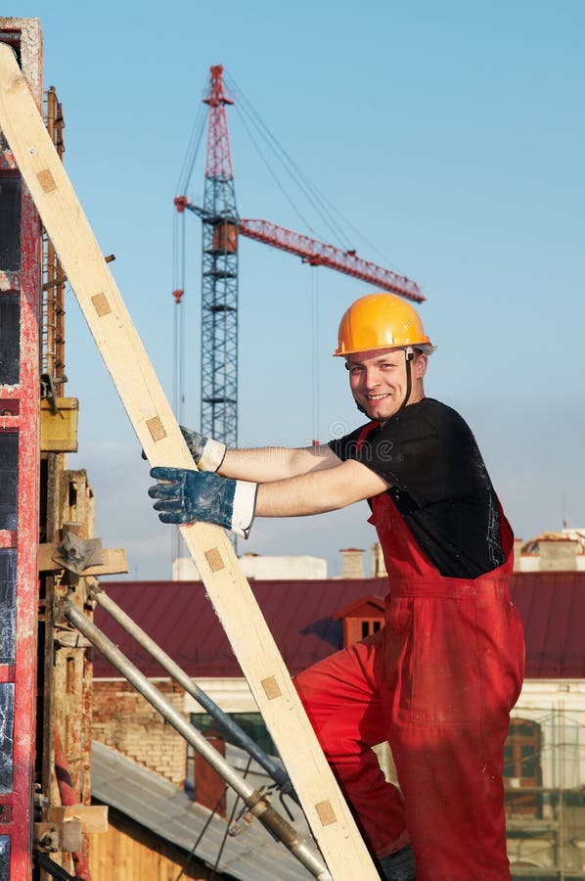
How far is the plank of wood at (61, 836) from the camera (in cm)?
1194.1
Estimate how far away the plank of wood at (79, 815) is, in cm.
1337.6
